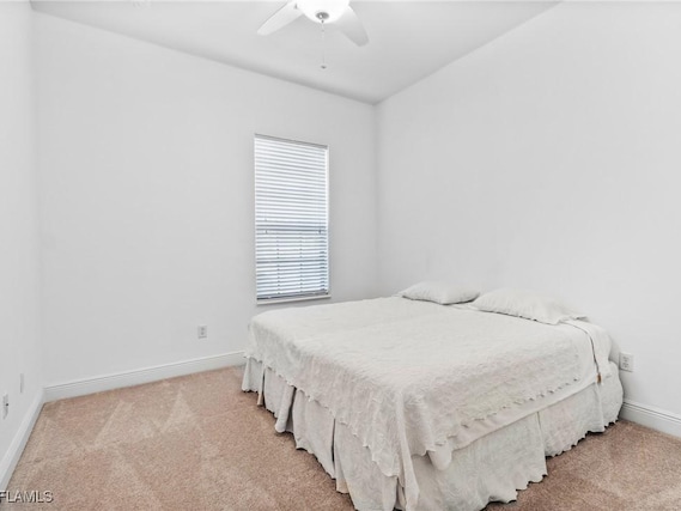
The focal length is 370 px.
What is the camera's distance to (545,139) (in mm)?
2749

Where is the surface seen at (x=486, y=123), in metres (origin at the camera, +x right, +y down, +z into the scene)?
(1.27, -1.14, 3.19)

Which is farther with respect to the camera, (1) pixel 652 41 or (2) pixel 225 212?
(2) pixel 225 212

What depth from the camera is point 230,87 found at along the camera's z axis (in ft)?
11.7

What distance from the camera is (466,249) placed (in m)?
3.41

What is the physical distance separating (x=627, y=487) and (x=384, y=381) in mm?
1271

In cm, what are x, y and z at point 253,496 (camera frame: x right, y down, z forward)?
(-40, 110, 173)

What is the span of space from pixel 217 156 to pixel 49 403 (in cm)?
234

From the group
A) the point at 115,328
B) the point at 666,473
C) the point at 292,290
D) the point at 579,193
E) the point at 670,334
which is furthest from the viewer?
the point at 292,290

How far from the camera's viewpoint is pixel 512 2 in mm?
2636

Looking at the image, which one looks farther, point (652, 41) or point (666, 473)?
point (652, 41)

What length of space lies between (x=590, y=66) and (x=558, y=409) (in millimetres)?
2217

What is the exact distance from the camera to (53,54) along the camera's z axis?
2.85 m

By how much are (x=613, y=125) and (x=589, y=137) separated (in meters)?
0.15

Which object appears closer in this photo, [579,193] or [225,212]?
[579,193]

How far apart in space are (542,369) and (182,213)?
299cm

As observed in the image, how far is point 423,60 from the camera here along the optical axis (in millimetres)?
3430

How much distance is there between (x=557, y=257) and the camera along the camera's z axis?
106 inches

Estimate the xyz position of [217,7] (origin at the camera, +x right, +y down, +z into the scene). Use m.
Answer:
(-0.88, -1.77, 2.70)

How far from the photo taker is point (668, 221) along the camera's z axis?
6.94 ft

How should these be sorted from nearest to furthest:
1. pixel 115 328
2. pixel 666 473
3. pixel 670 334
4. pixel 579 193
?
pixel 666 473
pixel 670 334
pixel 579 193
pixel 115 328

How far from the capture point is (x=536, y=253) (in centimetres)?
282

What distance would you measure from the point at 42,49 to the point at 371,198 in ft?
10.4
